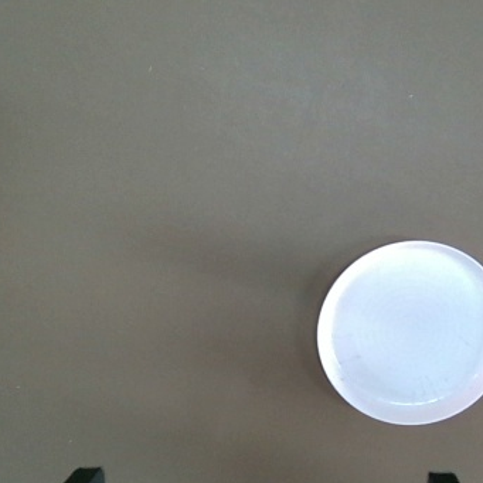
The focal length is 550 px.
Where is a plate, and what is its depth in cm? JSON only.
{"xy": [412, 325], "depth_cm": 54.2}
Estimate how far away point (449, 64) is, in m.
0.50
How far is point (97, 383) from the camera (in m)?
0.57
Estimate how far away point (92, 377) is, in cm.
56.7
